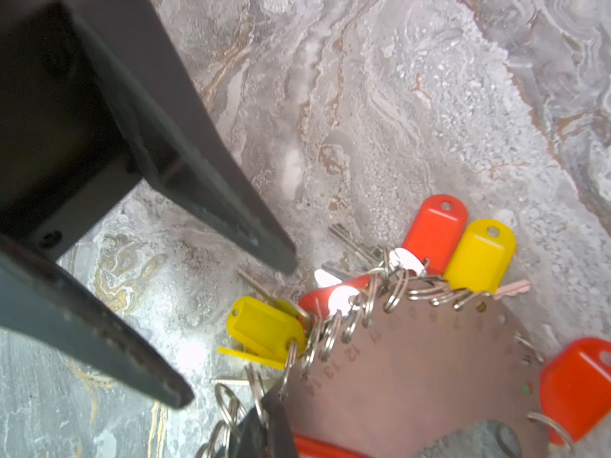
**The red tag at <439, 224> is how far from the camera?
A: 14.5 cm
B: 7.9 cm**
A

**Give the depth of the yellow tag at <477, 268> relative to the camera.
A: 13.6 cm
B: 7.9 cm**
A

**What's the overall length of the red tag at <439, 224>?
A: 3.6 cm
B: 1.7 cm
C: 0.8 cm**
A

